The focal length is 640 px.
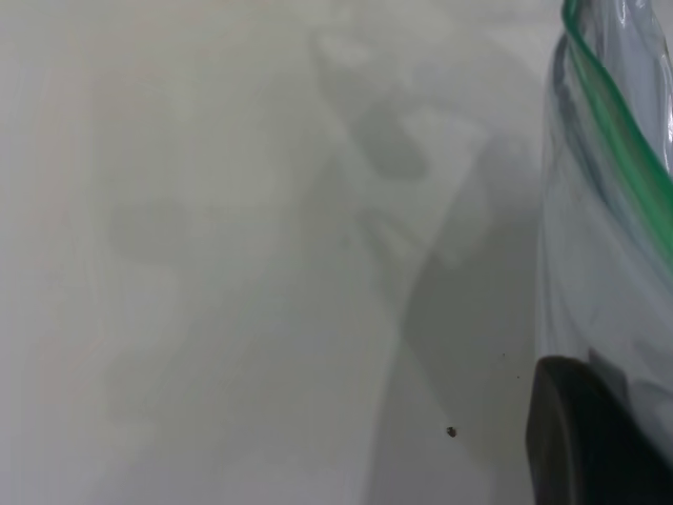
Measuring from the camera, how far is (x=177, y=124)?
34.0 centimetres

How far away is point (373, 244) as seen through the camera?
0.31 metres

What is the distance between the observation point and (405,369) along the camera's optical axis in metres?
0.28

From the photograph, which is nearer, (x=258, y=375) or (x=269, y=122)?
(x=258, y=375)

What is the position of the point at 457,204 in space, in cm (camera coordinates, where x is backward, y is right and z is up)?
(-33.0, 5.8, 2.9)

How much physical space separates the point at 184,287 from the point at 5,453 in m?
0.09

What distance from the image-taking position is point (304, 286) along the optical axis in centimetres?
29.5

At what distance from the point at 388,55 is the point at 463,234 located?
131 mm

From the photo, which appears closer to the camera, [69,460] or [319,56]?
[69,460]

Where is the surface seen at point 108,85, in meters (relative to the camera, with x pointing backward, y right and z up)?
(-0.349, -0.126, 0.094)

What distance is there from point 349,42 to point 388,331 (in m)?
0.19

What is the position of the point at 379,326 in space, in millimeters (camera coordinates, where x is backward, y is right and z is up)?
(-288, 16, -30)

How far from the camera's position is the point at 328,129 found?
349mm

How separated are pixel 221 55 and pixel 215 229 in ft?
0.40

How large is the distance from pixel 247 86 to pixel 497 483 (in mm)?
241

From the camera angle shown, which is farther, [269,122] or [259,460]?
[269,122]

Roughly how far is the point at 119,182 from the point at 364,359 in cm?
14.8

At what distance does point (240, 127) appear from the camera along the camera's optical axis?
1.127 ft

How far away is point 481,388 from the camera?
0.911 ft

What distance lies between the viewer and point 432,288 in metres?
0.30

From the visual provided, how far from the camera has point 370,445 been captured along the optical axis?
0.26m
